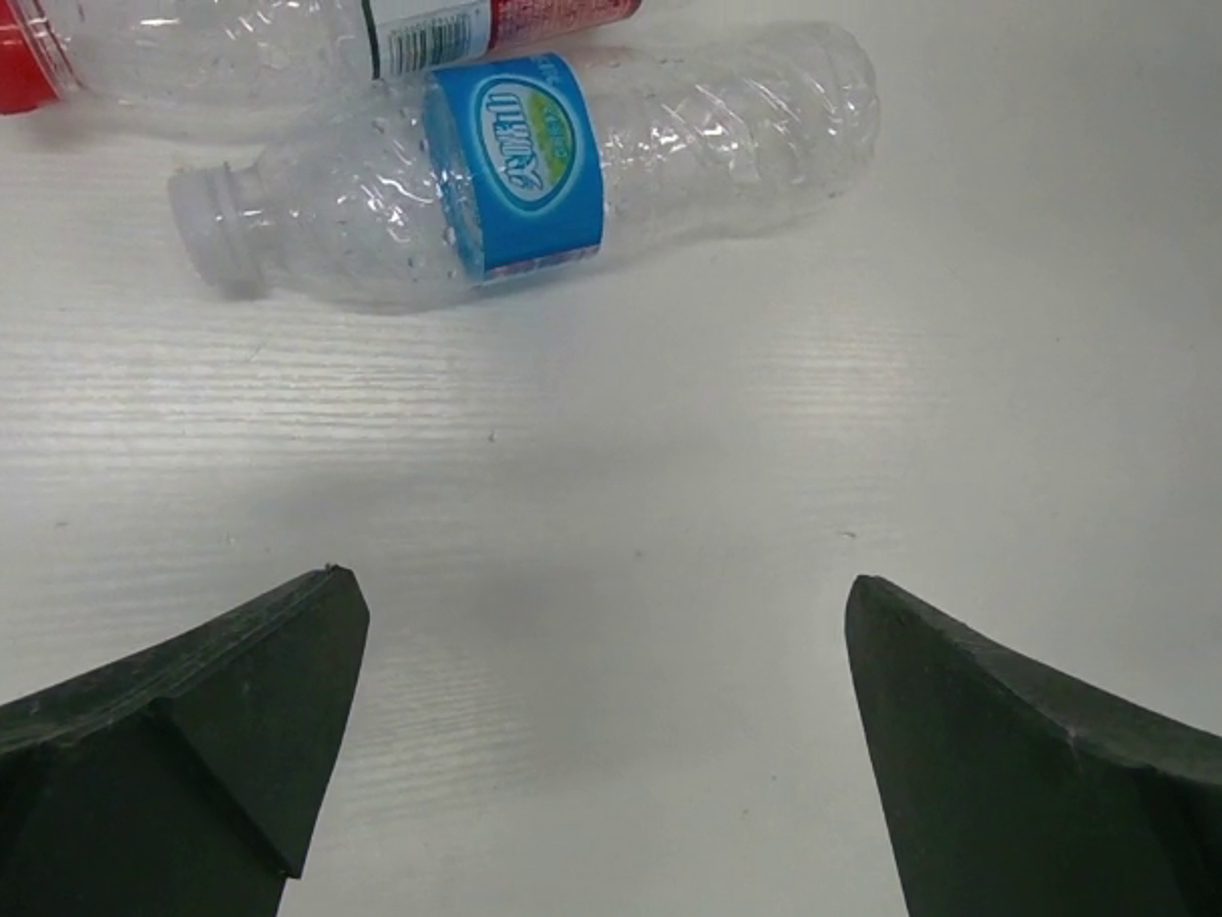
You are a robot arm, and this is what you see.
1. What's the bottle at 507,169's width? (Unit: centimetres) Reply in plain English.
The bottle at 507,169 has a width of 5.9 centimetres.
